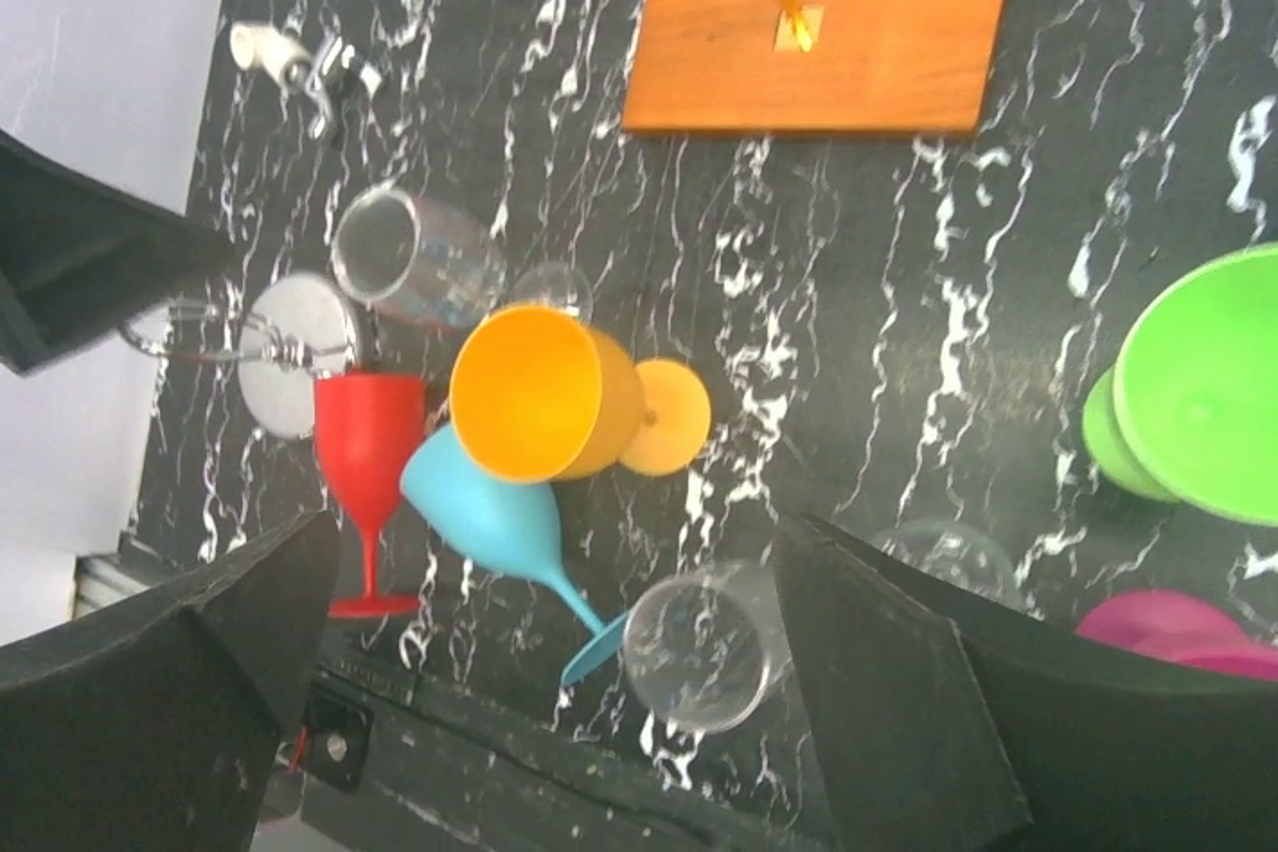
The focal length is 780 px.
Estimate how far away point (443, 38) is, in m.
0.618
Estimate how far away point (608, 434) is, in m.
0.366
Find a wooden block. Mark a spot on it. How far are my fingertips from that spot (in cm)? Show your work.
Where the fingertips would meet: at (522, 521), depth ≈ 14.9 cm
Wooden block: at (888, 78), depth ≈ 43.1 cm
Forward = object depth - fingertip depth = 43.1 - 14.9 = 28.2 cm
Right of the fingertips ≈ 18.9 cm
Down from the fingertips ≈ -21.3 cm
Total distance = √(forward² + right² + down²) = √(28.2² + 18.9² + (-21.3)²) = 40.1 cm
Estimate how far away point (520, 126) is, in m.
0.575
